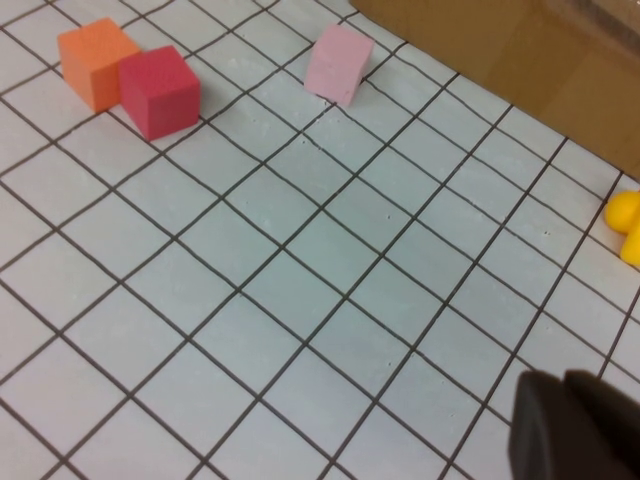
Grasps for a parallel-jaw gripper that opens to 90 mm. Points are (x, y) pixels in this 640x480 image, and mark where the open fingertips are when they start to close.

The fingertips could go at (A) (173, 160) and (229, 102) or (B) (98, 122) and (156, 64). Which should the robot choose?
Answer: B

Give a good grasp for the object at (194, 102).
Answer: [[123, 149], [198, 68]]

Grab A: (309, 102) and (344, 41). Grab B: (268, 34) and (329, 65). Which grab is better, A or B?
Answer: A

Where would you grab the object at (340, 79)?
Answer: [[298, 57], [372, 91]]

